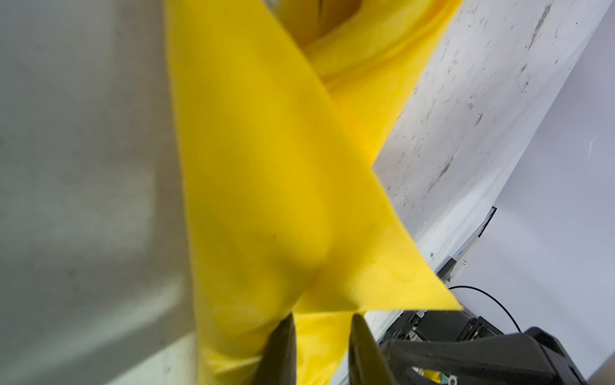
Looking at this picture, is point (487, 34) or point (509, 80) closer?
point (487, 34)

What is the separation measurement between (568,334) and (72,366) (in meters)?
0.833

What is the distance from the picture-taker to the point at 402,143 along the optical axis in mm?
122

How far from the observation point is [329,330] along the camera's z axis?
110mm

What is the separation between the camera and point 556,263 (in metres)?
0.565

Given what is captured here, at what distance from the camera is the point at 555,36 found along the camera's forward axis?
22.3 cm

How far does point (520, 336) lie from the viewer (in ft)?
0.478

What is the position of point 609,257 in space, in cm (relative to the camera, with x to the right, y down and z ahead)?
(54.9, 11.0, 49.6)

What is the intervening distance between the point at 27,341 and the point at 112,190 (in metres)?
0.031

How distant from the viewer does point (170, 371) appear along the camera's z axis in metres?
0.094

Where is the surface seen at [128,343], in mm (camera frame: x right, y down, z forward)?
(-43, 34, 76)

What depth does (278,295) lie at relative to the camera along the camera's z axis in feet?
0.263

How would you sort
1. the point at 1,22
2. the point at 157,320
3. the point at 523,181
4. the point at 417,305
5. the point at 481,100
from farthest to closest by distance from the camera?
the point at 523,181 > the point at 481,100 > the point at 417,305 > the point at 157,320 > the point at 1,22

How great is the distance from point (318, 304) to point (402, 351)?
0.215ft

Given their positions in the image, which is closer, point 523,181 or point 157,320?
point 157,320

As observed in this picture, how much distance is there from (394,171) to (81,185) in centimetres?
11.4

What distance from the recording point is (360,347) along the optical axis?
8.0 centimetres

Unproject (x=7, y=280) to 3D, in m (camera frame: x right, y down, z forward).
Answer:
(-0.047, 0.013, 0.049)

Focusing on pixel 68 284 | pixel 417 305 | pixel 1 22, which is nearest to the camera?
pixel 1 22

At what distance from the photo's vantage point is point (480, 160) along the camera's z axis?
0.258m

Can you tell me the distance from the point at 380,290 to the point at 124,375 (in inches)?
2.90

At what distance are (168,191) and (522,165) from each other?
26.35 inches
